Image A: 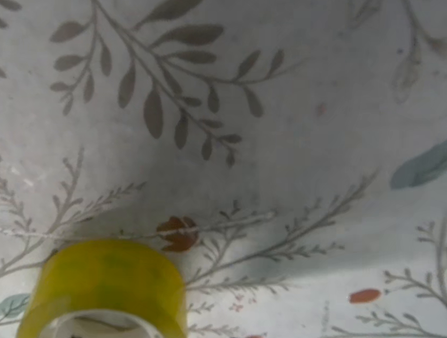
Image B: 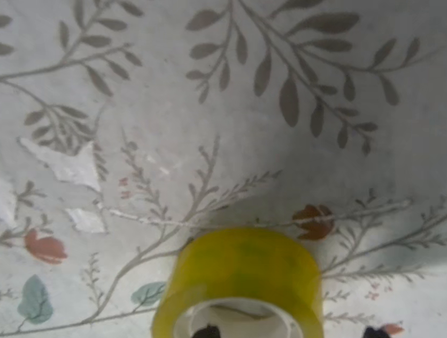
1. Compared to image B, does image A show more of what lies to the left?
no
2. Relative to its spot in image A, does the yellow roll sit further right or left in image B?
right
